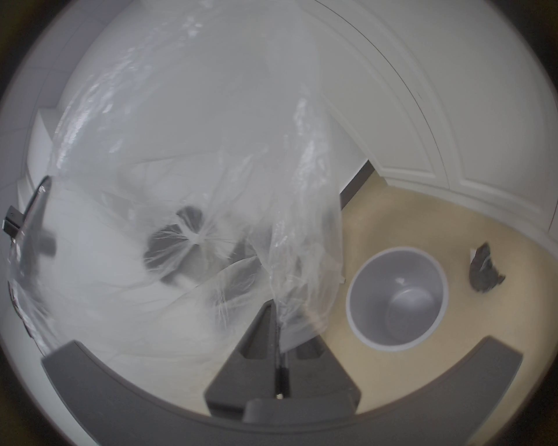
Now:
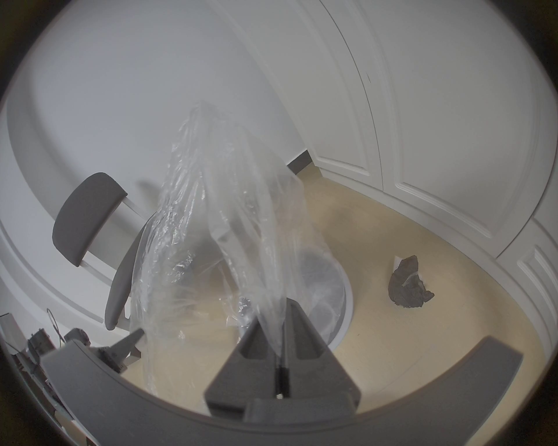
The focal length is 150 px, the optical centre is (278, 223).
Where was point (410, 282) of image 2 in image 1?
[486, 265]
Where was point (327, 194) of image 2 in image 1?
[397, 201]
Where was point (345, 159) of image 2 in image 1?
[410, 165]
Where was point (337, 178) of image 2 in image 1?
[403, 183]
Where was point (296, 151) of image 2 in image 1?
[359, 164]
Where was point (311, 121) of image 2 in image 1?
[372, 137]
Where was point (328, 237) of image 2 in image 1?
[407, 241]
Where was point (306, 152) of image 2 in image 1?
[368, 163]
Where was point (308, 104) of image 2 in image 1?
[368, 122]
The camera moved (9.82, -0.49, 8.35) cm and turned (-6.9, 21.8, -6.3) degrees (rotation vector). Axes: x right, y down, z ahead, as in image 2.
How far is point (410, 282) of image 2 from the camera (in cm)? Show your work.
Match in image 1: (486, 265)
Lens distortion: too large to triangulate
Depth ≈ 21.6 cm
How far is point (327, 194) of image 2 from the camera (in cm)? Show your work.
Match in image 1: (397, 201)
Lens distortion: too large to triangulate
Depth ≈ 69.4 cm
